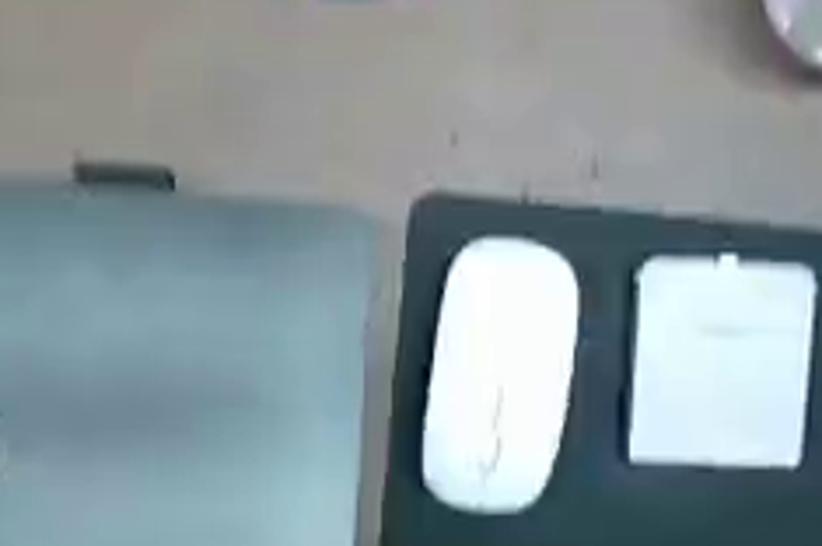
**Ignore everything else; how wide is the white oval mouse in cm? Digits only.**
5.6

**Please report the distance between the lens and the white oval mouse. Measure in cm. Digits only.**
55.3

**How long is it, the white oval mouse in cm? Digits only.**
11.5

